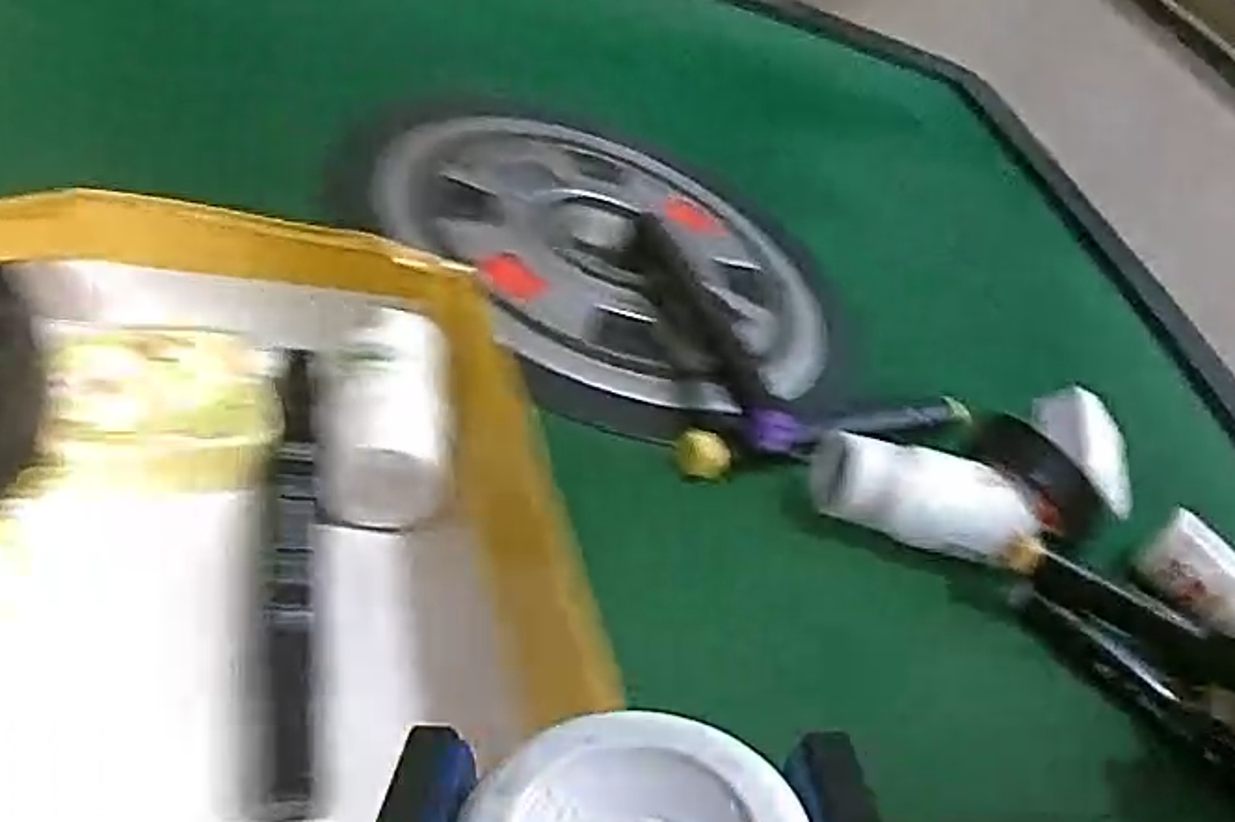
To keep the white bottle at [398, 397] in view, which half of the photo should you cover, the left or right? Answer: right
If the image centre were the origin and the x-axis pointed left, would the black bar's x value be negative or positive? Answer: positive
